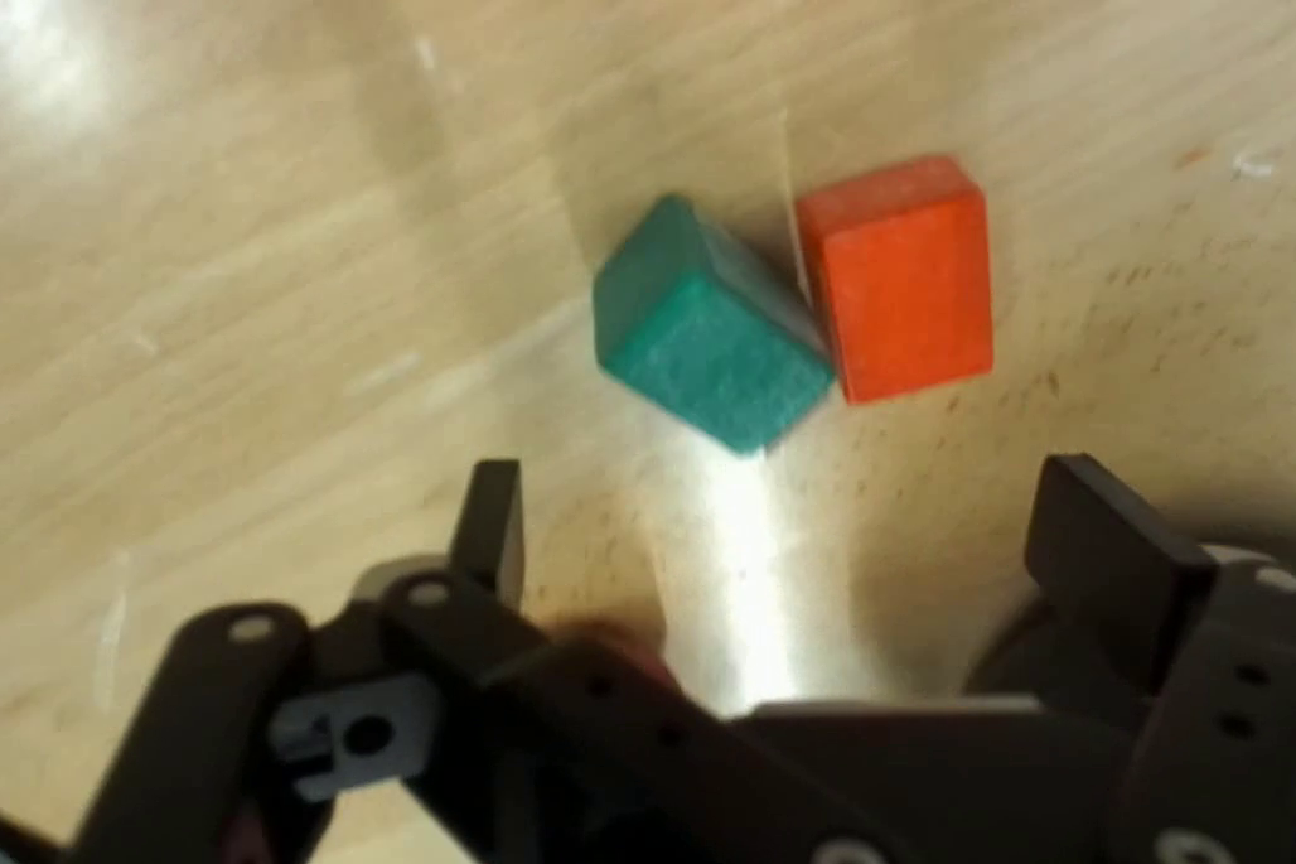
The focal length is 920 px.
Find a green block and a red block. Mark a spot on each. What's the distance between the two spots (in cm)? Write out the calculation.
Green block: at (714, 333), depth ≈ 14.3 cm
Red block: at (907, 284), depth ≈ 15.4 cm
Offset in the image plane ≈ 3.4 cm
Depth offset = 15.4 - 14.3 = 1.1 cm
Total distance = √(offset in the image plane² + depth offset²) = √(3.4² + 1.1²) = 3.6 cm
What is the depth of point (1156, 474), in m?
0.216
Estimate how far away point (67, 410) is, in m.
0.184
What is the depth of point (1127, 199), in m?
0.172
